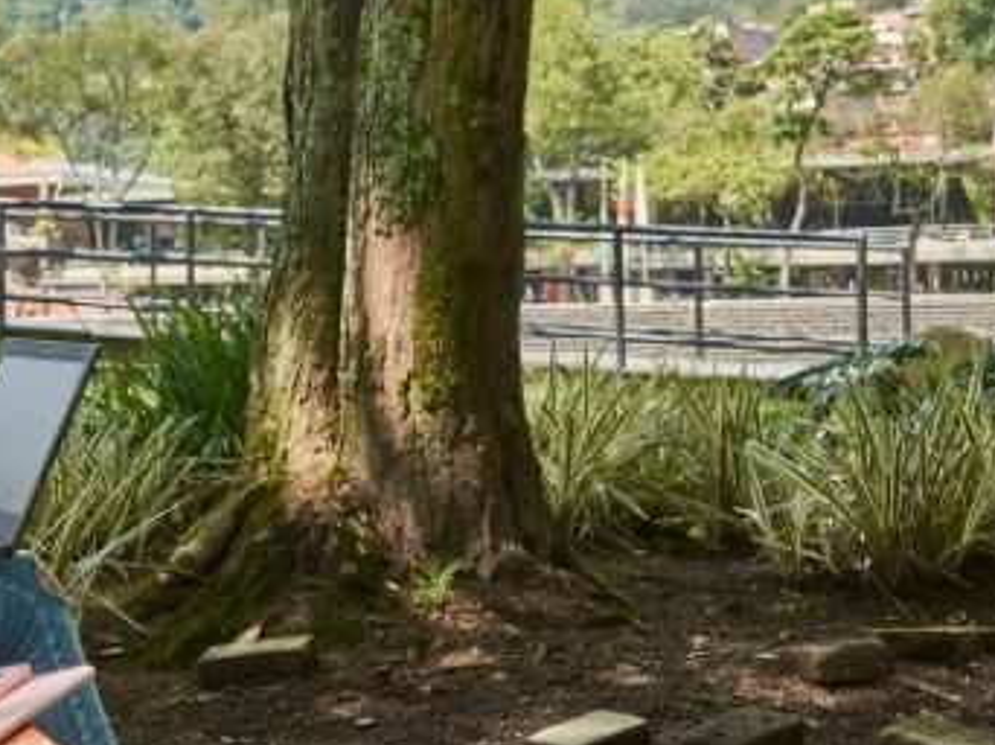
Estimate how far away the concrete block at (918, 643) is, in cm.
454.7
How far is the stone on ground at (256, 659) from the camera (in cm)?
450.6
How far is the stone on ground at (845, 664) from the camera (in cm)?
433.6
